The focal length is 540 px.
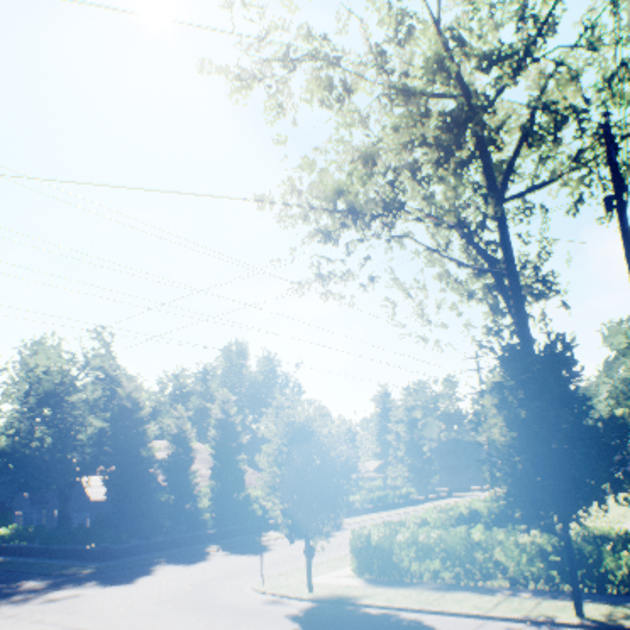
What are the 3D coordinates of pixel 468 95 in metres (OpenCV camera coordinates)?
(4.95, -6.96, 19.05)

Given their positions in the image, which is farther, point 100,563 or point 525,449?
point 100,563

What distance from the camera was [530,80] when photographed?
19.4m

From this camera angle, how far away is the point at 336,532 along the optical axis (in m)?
35.7

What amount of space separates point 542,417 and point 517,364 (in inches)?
56.9

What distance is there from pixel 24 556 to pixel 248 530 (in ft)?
47.8

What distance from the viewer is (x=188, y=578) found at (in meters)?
21.3

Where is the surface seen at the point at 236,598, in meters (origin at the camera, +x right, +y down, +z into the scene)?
(-2.63, 9.54, 16.92)

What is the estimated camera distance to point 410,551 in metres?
18.7

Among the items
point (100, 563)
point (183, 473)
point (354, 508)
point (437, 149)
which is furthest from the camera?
point (354, 508)

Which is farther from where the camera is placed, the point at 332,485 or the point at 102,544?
the point at 102,544

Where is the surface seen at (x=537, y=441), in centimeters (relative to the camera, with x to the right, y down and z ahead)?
(551, 323, 1345)

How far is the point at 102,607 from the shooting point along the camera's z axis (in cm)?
1678

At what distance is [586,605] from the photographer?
532 inches

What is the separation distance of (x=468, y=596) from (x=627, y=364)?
69021mm

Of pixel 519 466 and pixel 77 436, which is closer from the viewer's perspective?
pixel 519 466

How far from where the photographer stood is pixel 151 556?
28449 mm

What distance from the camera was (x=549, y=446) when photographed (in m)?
13.7

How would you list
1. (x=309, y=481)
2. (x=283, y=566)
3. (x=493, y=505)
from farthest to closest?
(x=493, y=505) → (x=283, y=566) → (x=309, y=481)

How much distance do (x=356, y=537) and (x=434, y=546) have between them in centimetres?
301

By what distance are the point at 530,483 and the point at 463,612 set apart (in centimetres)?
392

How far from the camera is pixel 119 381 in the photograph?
3651 cm

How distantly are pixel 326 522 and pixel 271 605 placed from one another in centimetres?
307
